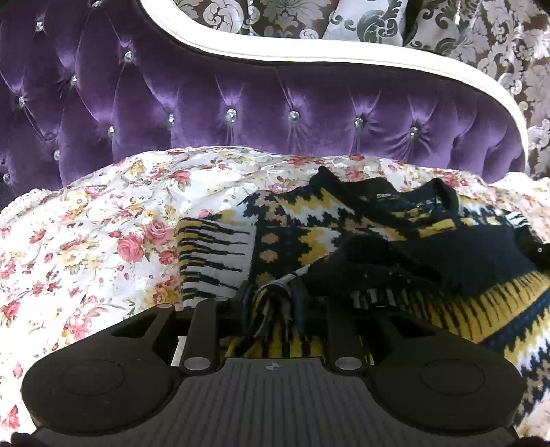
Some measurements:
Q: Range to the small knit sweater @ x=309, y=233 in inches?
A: 7.3
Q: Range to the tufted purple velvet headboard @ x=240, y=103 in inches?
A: 12.7
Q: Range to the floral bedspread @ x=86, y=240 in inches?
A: 7.4
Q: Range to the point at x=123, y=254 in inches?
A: 6.3
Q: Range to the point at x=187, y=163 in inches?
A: 10.6
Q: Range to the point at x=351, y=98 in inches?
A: 12.2
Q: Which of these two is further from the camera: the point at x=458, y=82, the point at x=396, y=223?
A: point at x=458, y=82
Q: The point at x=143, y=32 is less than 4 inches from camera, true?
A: nope
